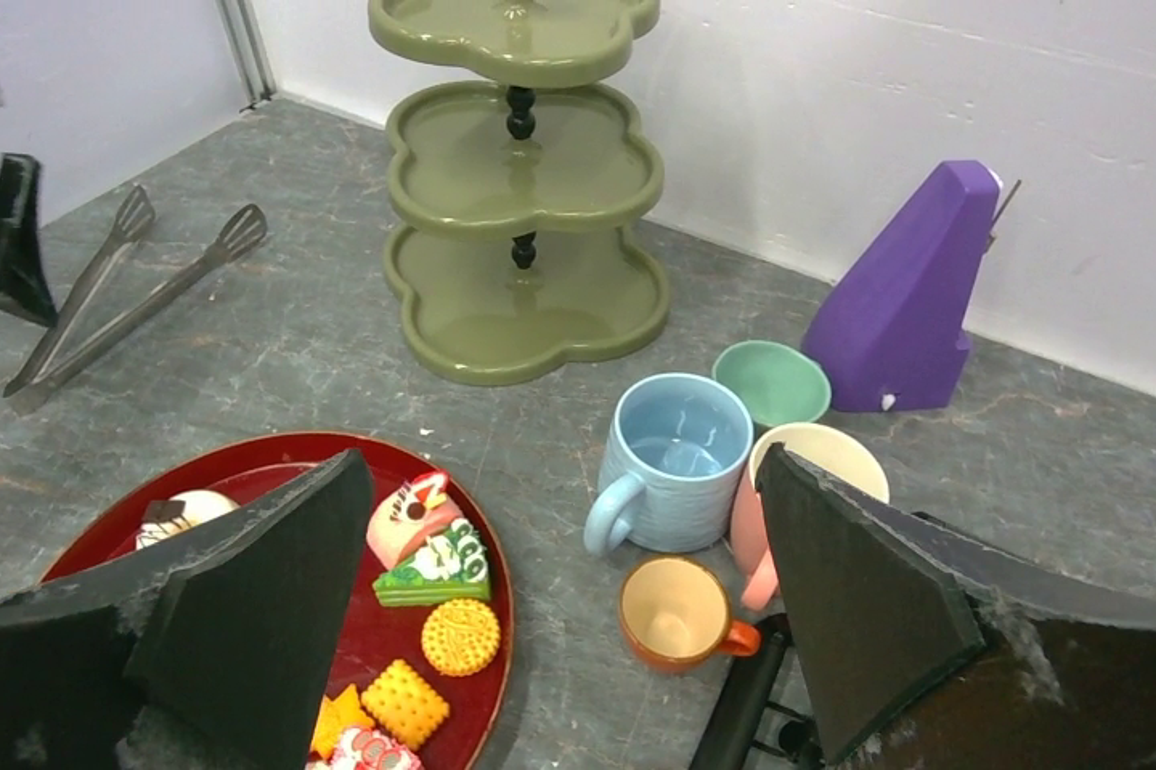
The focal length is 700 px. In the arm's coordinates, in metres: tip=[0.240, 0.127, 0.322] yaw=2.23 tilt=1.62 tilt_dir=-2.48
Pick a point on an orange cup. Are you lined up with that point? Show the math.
Orange cup: pixel (681, 626)
Where the gripper would land if lowered vertically: below the picture
Offset right in the picture ≈ 0.074 m
Offset up in the picture ≈ 0.082 m
Picture right, in the arm's axes = (cos(yaw), sin(yaw)) = (cos(2.23), sin(2.23)) = (-0.612, 0.790)
Picture up, in the arm's axes = (-sin(yaw), cos(yaw)) = (-0.790, -0.612)
Move = offset right × picture right + offset up × picture up = 0.074 × (-0.612, 0.790) + 0.082 × (-0.790, -0.612) = (-0.110, 0.008) m
Target = tip + move = (0.240, 0.127) + (-0.110, 0.008) = (0.130, 0.135) m
Distance to move = √((-0.110)² + 0.008²) = 0.110 m
Lined up (within 0.02 m)? 0.110 ≥ 0.02, so no
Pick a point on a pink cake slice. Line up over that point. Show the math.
Pink cake slice: pixel (416, 512)
Where the gripper would land if lowered vertically: below the picture
Offset right in the picture ≈ -0.090 m
Offset up in the picture ≈ 0.147 m
Picture right, in the arm's axes = (cos(yaw), sin(yaw)) = (cos(2.23), sin(2.23)) = (-0.612, 0.790)
Picture up, in the arm's axes = (-sin(yaw), cos(yaw)) = (-0.790, -0.612)
Move = offset right × picture right + offset up × picture up = -0.090 × (-0.612, 0.790) + 0.147 × (-0.790, -0.612) = (-0.061, -0.161) m
Target = tip + move = (0.240, 0.127) + (-0.061, -0.161) = (0.179, -0.034) m
Distance to move = √((-0.061)² + (-0.161)²) = 0.172 m
Lined up already (within 0.02 m)? 0.172 ≥ 0.02, so no
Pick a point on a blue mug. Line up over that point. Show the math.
Blue mug: pixel (681, 433)
Where the gripper would land if lowered vertically: below the picture
Offset right in the picture ≈ 0.088 m
Offset up in the picture ≈ 0.228 m
Picture right, in the arm's axes = (cos(yaw), sin(yaw)) = (cos(2.23), sin(2.23)) = (-0.612, 0.790)
Picture up, in the arm's axes = (-sin(yaw), cos(yaw)) = (-0.790, -0.612)
Move = offset right × picture right + offset up × picture up = 0.088 × (-0.612, 0.790) + 0.228 × (-0.790, -0.612) = (-0.234, -0.070) m
Target = tip + move = (0.240, 0.127) + (-0.234, -0.070) = (0.006, 0.057) m
Distance to move = √((-0.234)² + (-0.070)²) = 0.244 m
Lined up already (within 0.02 m)? 0.244 ≥ 0.02, so no
